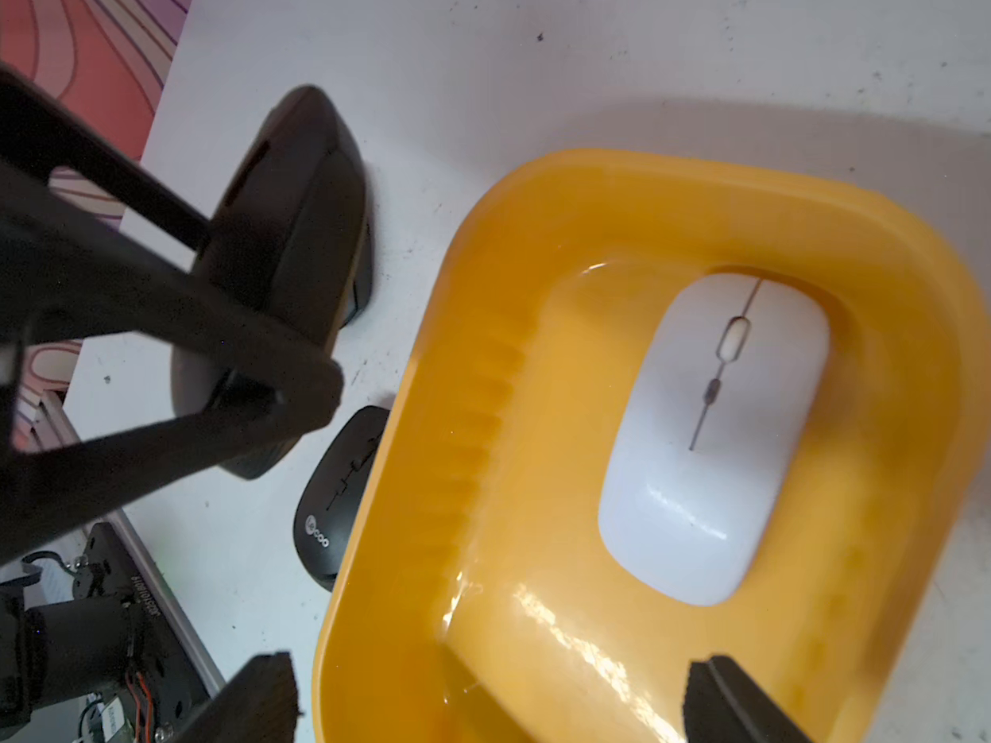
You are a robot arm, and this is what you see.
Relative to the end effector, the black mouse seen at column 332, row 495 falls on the left.
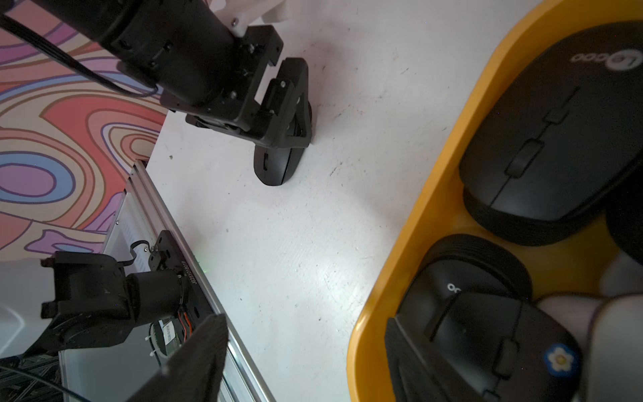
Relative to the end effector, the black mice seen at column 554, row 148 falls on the right.
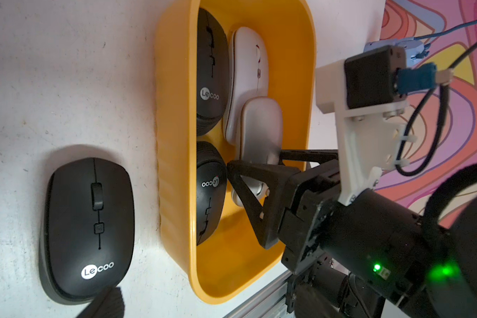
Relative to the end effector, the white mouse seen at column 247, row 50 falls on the right.
